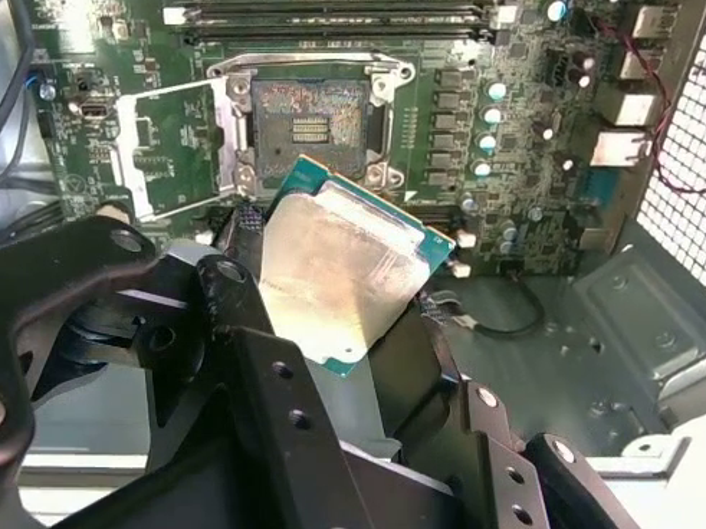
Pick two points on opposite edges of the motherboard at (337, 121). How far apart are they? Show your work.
Actual size: about 30.2 cm
Edges: (39, 121), (653, 121)
Size in the image = 653 - 39 = 614 px
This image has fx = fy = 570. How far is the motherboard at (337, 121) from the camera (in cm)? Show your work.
Distance = focal length * actual size / size in the image = 570 * 30.2 / 614 = 28.0 cm
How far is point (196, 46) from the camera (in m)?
0.276
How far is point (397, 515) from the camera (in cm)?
8.0
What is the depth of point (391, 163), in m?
0.308
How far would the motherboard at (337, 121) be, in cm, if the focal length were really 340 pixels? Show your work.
Distance = focal length * actual size / size in the image = 340 * 30.2 / 614 = 16.7 cm
